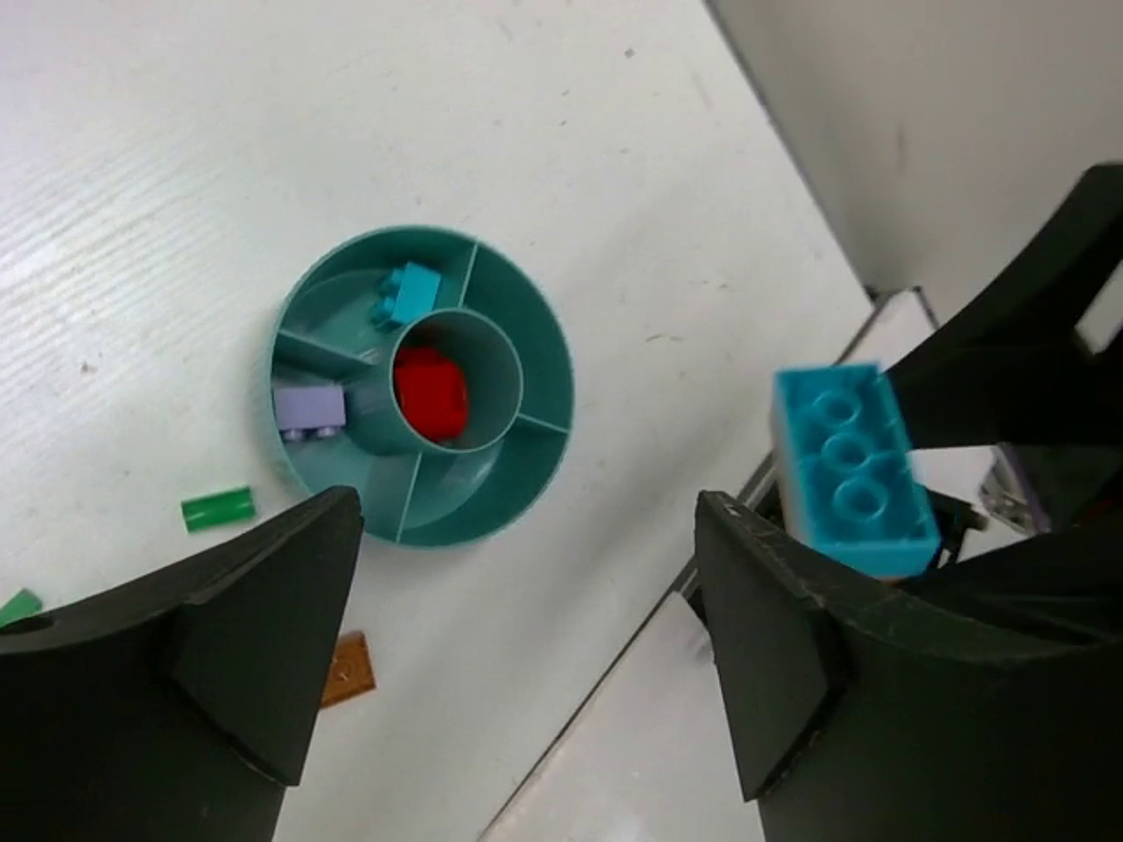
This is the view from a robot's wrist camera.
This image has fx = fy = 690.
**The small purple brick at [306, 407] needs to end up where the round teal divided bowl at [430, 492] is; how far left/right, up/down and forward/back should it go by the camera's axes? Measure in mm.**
46 mm to the right, then 45 mm down, then 70 mm forward

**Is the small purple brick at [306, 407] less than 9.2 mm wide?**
no

